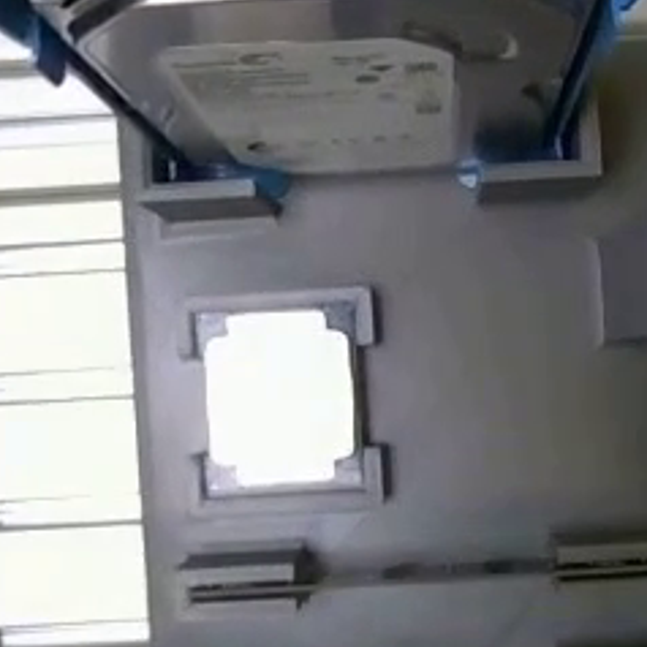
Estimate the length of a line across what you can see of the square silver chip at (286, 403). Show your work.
True size ~ 5.7 cm
Edges: (281, 298), (291, 494)
Size in pixels = sqrt((291 - 281)**2 + (494 - 298)**2) = 196 px
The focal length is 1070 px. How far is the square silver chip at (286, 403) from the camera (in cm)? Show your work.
Depth = focal length * true size / size in pixels = 1070 * 5.7 / 196 = 31.1 cm
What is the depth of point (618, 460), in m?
0.325
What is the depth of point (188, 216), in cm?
31.3
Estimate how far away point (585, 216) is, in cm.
32.4
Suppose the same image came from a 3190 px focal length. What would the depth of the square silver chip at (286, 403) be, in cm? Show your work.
Depth = focal length * true size / size in pixels = 3190 * 5.7 / 196 = 92.8 cm
